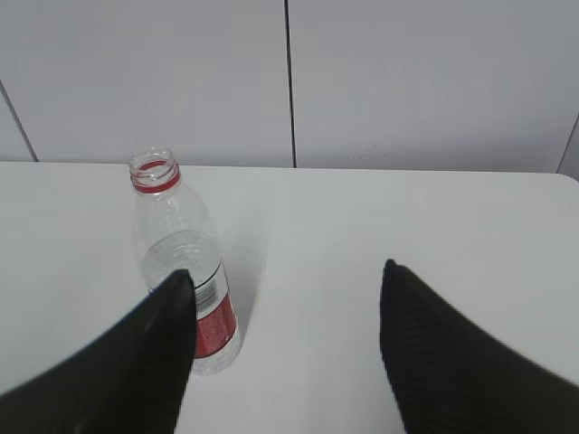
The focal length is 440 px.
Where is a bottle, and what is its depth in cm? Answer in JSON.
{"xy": [176, 245], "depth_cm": 30.5}
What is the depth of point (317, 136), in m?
0.637
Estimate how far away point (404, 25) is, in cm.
52.9
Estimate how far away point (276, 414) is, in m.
0.380
